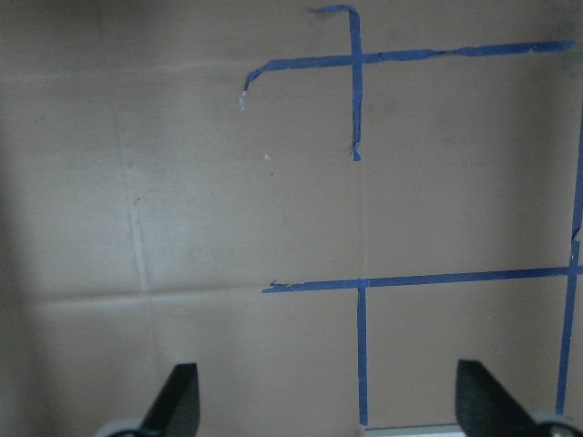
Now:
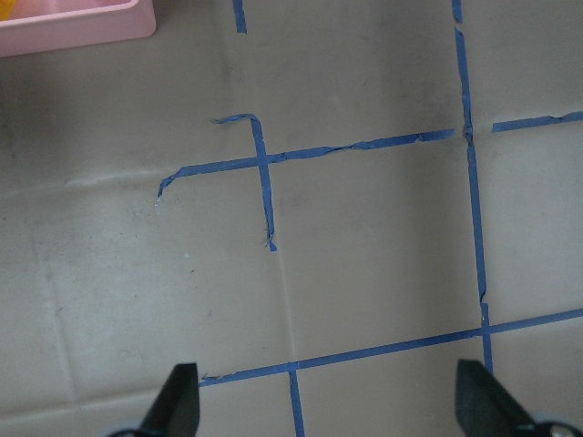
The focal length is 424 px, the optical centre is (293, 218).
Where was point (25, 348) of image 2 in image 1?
[101, 234]
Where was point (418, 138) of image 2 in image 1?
[532, 48]
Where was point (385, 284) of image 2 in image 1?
[472, 208]
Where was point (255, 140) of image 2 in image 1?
[351, 36]
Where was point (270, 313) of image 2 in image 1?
[346, 226]
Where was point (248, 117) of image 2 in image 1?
[346, 9]
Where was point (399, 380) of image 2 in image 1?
[472, 310]
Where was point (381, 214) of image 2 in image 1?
[478, 131]
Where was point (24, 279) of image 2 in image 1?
[104, 165]
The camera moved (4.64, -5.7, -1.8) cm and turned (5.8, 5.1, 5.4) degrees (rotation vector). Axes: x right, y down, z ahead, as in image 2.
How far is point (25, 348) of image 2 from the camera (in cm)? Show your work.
Same point in image 1: (101, 234)
Lens distortion: small
Corrected for the turn = (101, 234) rotated by (-5.8, -5.1, -5.4) degrees = (56, 300)
Parallax in y = 300 - 348 = -48 px
Pixels from centre = 300 - 218 = 82 px
Depth = (focal length · move down - pixels from centre · move ahead) / parallax = (424 · (-5.7) - 82 · (-1.8)) / (-48) = (-2416.8 - (-147.6)) / (-48) = -2269.2 / (-48) = 47.3 cm
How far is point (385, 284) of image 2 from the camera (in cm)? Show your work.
Same point in image 1: (472, 208)
Lens distortion: small
Corrected for the turn = (472, 208) rotated by (-5.8, -5.1, -5.4) degrees = (430, 236)
Parallax in y = 236 - 284 = -48 px
Pixels from centre = 236 - 218 = 18 px
Depth = (focal length · move down - pixels from centre · move ahead) / parallax = (424 · (-5.7) - 18 · (-1.8)) / (-48) = (-2416.8 - (-32.4)) / (-48) = -2384.4 / (-48) = 49.7 cm
